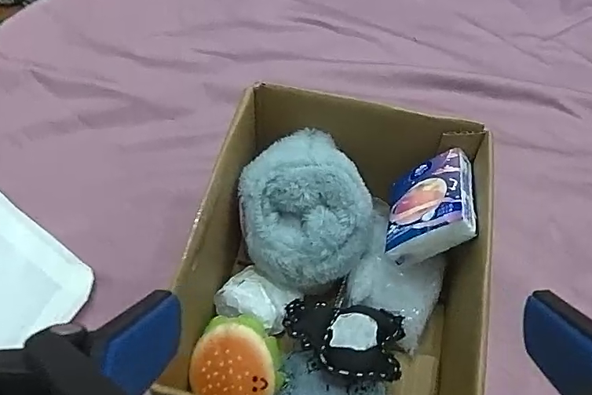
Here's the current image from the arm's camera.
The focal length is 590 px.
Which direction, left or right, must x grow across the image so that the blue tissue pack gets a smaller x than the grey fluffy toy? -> left
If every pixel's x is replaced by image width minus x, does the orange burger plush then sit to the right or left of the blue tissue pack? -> right
